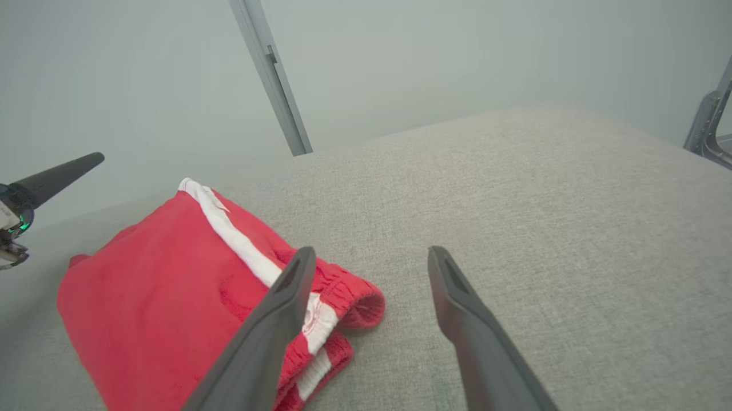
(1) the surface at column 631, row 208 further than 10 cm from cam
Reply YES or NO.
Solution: YES
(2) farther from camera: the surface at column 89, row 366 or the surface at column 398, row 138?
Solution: surface at column 398, row 138
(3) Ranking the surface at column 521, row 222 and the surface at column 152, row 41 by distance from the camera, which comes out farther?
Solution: surface at column 152, row 41
